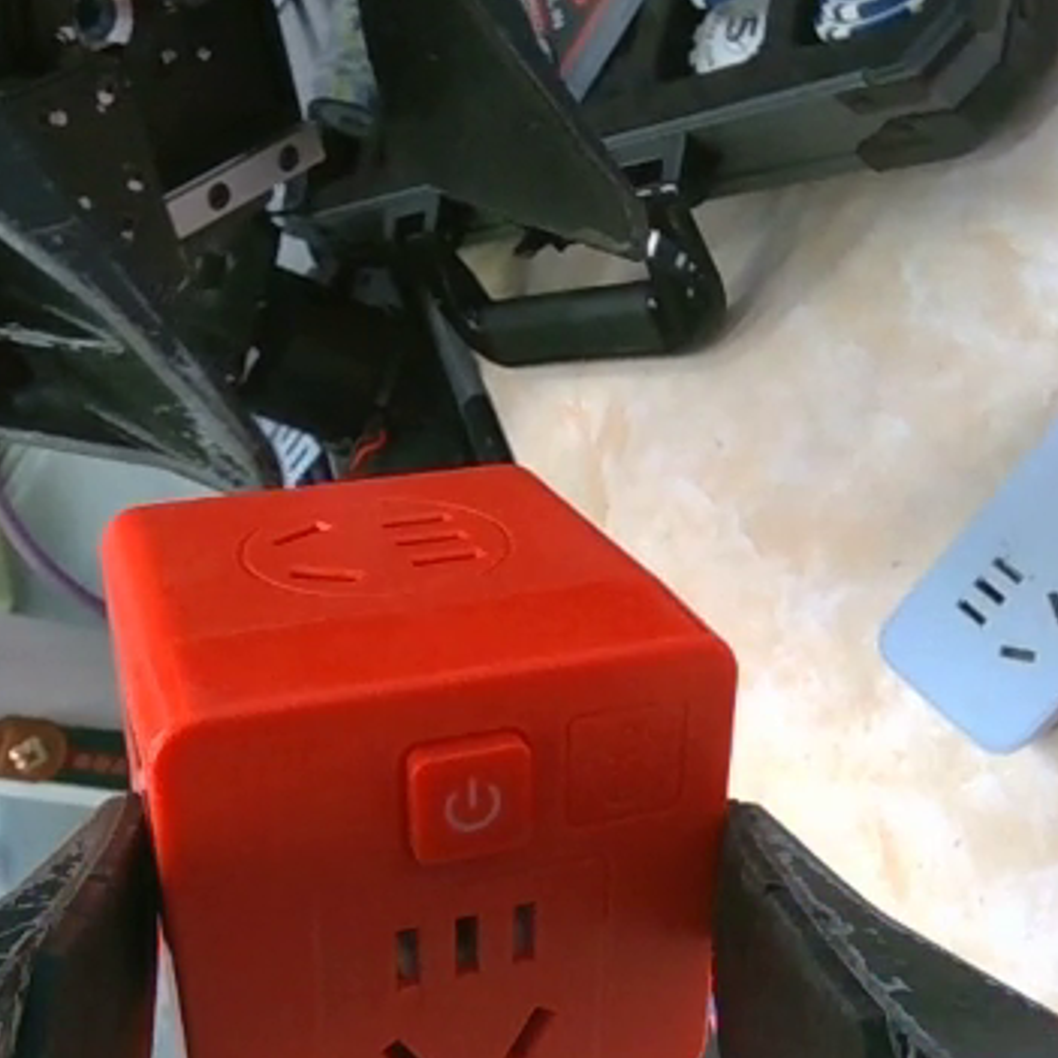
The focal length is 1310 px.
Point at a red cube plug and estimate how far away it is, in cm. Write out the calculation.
Location: (432, 794)
Opposite edges: (156, 855), (727, 759)
Span in the image = sqrt((727 - 156)^2 + (855 - 759)^2) = 579 px
Real span: about 5.7 cm
Distance = focal length * real span / span in the image = 1310 * 5.7 / 579 = 12.9 cm
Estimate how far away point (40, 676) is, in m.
0.547
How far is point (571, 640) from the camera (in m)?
0.127
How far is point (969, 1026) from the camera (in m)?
0.085
